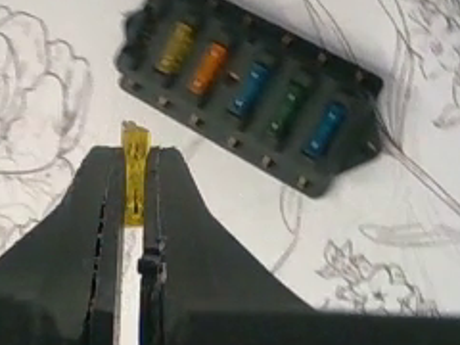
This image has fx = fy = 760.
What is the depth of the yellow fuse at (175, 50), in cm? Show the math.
Physical size: about 2.1 cm
Endpoints: (165, 73), (189, 23)
Size in pixels = sqrt((189 - 165)^2 + (73 - 23)^2) = 55 px
Distance = focal length * physical size / size in pixels = 760 * 2.1 / 55 = 29.0 cm
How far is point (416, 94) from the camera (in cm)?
28.1
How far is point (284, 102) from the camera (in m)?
0.265
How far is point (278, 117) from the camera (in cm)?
26.5
